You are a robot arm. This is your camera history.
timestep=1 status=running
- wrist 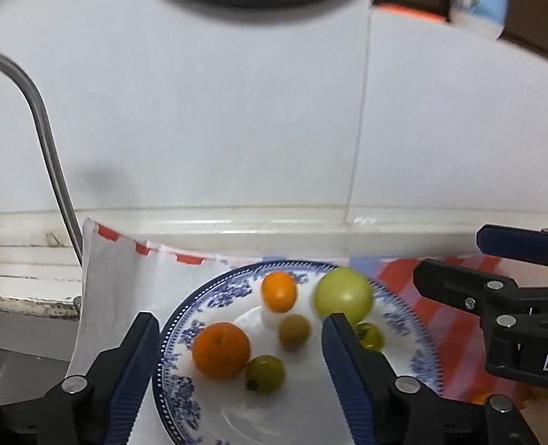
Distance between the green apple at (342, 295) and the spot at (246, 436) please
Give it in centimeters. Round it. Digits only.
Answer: 13
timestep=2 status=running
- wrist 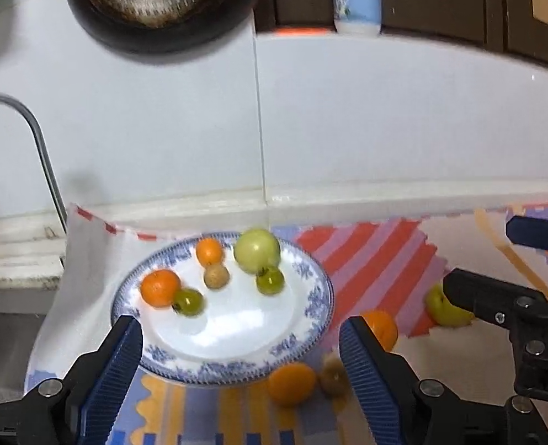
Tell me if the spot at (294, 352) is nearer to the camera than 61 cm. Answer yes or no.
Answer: yes
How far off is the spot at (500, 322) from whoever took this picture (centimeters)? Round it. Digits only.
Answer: 11
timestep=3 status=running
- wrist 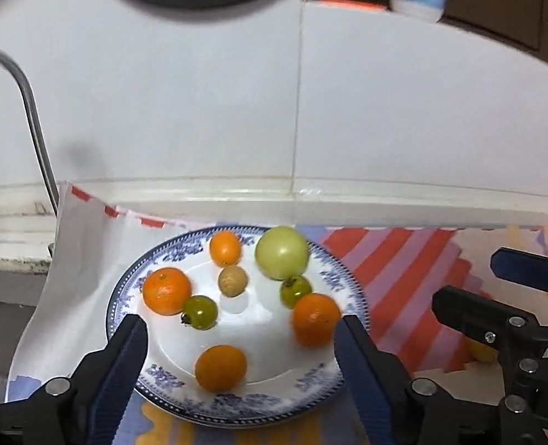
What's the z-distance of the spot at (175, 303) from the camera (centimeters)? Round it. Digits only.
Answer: 26
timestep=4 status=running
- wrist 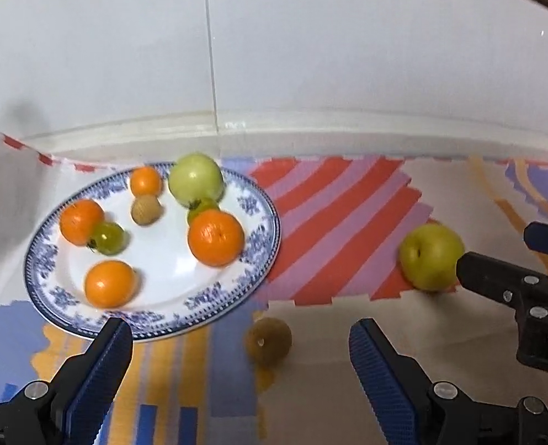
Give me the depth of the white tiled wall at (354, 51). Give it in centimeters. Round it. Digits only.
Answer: 32
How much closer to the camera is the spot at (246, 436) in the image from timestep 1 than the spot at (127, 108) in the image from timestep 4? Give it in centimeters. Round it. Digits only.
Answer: 14
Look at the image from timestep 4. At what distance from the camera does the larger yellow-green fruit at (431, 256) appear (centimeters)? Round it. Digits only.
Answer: 21
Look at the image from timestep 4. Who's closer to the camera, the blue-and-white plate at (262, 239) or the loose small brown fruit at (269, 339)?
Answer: loose small brown fruit
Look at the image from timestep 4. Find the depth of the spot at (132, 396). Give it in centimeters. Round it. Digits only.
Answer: 16
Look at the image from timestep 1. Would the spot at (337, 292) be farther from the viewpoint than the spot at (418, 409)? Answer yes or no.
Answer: yes
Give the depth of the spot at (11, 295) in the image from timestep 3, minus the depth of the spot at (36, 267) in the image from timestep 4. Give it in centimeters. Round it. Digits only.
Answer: 6
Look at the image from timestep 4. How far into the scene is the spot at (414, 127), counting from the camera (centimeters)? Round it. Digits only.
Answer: 36
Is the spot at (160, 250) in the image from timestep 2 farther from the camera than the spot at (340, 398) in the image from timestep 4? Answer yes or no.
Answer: yes
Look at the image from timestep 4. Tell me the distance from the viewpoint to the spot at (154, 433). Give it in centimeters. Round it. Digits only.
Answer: 15
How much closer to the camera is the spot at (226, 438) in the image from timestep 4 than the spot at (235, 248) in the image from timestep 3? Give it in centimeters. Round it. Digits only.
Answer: 17
